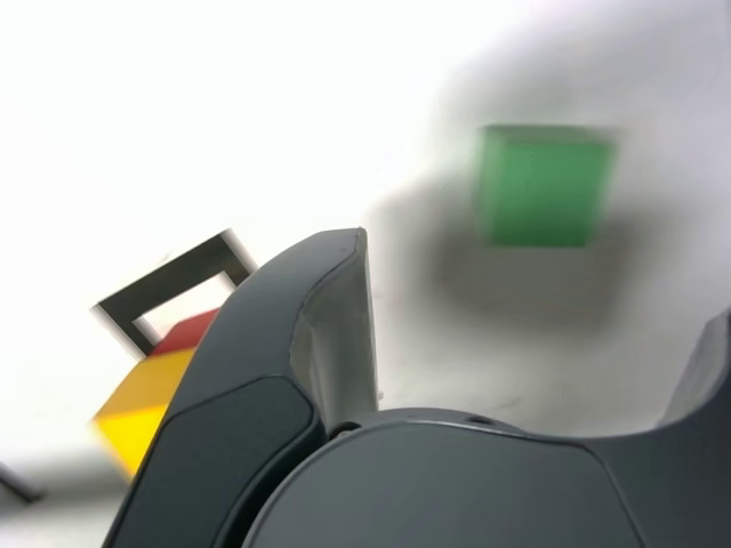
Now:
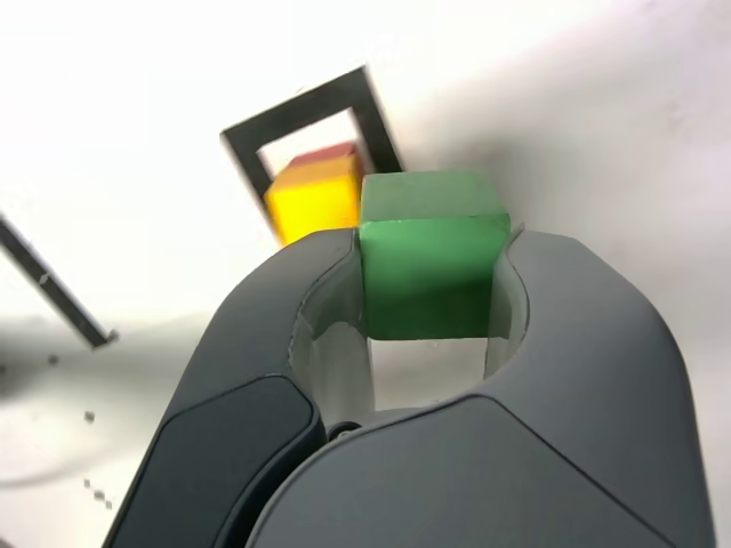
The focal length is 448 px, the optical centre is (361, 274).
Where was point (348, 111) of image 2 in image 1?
[222, 274]
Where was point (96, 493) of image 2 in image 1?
out of view
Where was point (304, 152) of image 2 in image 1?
[186, 318]
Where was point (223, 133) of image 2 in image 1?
[98, 305]
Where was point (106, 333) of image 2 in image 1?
[37, 491]
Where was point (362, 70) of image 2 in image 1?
[225, 234]
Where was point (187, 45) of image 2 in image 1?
[40, 227]
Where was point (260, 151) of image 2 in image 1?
[139, 319]
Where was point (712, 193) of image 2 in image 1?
[669, 322]
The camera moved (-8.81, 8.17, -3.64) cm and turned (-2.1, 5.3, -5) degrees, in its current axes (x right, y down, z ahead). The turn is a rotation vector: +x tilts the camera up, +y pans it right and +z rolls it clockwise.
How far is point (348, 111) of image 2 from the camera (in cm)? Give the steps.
In image 1: (222, 274)
Lens distortion: small
Without the rotation = (222, 274) rotated by (2.1, -5.3, 5) degrees = (176, 243)
Parallax in x = 176 - 348 = -172 px
Pixels from centre = 176 - 361 = -185 px
Depth = (focal length · move right - pixels from centre · move ahead) / parallax = (448 · (-8.81) - (-185) · (-3.64)) / (-172) = (-3946.88 - 673.4) / (-172) = -4620.28 / (-172) = 26.9 cm
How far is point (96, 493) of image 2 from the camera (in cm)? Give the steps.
In image 1: out of view, so can't triangulate
Estimated depth ≈ 45.7 cm
